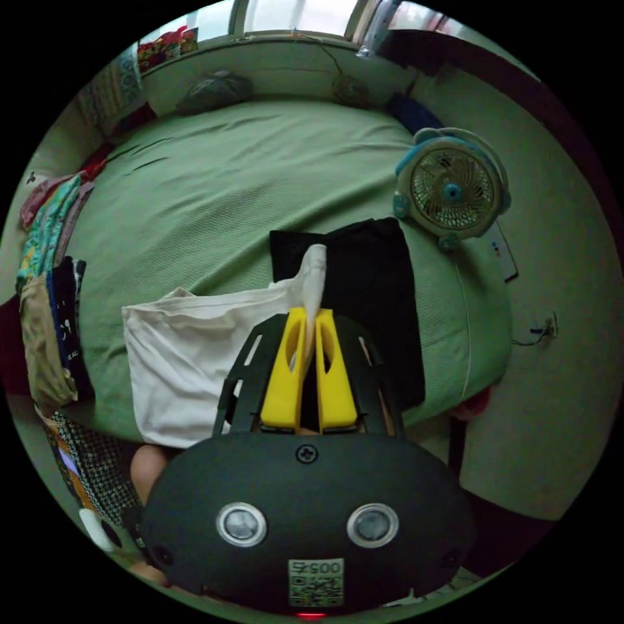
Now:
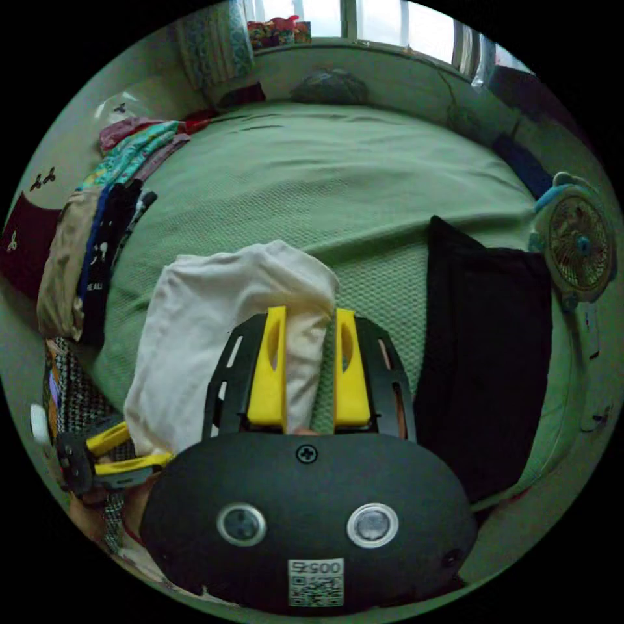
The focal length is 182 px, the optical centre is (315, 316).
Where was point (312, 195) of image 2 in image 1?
[195, 236]
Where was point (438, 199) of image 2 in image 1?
[291, 203]
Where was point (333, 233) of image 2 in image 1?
[212, 265]
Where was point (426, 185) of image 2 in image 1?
[282, 192]
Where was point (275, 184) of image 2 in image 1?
[169, 233]
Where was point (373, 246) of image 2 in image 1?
[235, 267]
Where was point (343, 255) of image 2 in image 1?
[219, 281]
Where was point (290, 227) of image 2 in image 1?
[185, 269]
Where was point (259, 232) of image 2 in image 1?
[168, 278]
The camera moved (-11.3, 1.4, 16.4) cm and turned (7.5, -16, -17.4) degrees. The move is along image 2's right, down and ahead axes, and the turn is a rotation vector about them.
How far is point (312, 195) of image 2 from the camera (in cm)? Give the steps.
Same point in image 1: (195, 236)
Lens distortion: too large to triangulate
Estimated depth ≈ 29.0 cm
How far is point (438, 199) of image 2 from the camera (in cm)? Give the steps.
Same point in image 1: (291, 203)
Lens distortion: too large to triangulate
Estimated depth ≈ 27.7 cm
